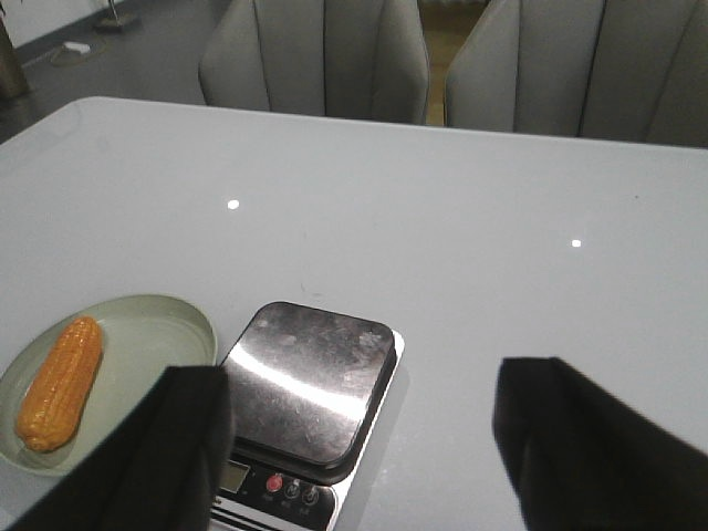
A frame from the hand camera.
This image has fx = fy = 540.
(1) How far off is the spot at pixel column 297, row 422 from whoever took this picture?
Solution: about 42.1cm
(2) farther from camera: the spot at pixel column 601, row 277 or the spot at pixel column 343, row 128?
Solution: the spot at pixel column 343, row 128
(3) From where the camera stands, is the spot at pixel column 593, row 75 or the spot at pixel column 482, row 336 closer?
Solution: the spot at pixel column 482, row 336
(4) Can you estimate how far the spot at pixel column 343, row 128 is from the spot at pixel column 601, row 277?
Solution: about 47.4cm
